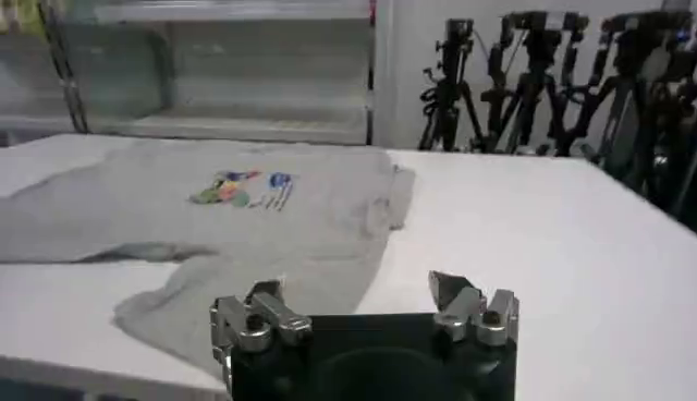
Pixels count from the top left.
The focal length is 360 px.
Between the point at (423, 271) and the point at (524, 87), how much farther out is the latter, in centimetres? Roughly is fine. 80
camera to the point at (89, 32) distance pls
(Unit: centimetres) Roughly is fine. 113
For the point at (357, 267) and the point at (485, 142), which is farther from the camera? point at (485, 142)
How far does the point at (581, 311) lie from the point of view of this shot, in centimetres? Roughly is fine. 32
